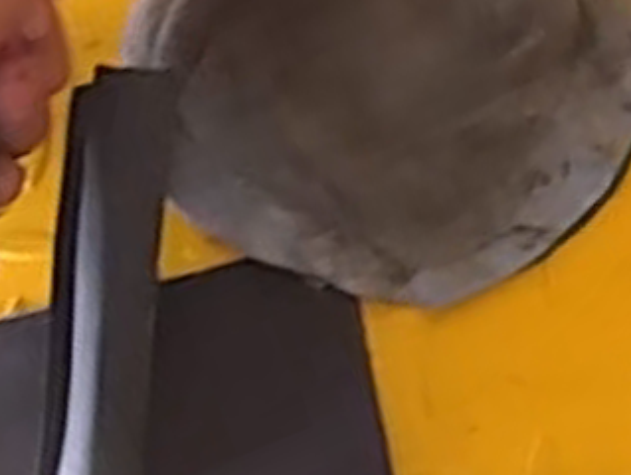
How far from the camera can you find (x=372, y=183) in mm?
397

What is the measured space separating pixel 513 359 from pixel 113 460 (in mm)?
110

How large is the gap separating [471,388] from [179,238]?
92 millimetres

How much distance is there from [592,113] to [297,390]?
11.2cm

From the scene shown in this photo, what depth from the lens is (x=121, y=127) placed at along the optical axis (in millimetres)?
397

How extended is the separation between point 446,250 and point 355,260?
2.5 centimetres

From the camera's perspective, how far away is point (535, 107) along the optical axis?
1.313 ft

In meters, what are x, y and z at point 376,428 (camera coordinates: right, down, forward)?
(0.017, 0.052, 0.400)

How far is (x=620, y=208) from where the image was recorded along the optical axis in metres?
0.396

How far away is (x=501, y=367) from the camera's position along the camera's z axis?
39.7 cm

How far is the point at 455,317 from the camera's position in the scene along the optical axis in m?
0.399

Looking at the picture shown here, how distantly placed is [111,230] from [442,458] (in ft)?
0.355

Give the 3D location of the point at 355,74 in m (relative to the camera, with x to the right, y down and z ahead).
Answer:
(0.011, -0.045, 0.402)

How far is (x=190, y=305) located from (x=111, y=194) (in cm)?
3.8

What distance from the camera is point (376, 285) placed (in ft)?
1.307

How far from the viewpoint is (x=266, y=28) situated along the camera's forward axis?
1.347 ft

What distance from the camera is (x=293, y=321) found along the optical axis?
1.333 ft

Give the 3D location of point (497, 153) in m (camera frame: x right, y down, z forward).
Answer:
(0.050, -0.023, 0.398)
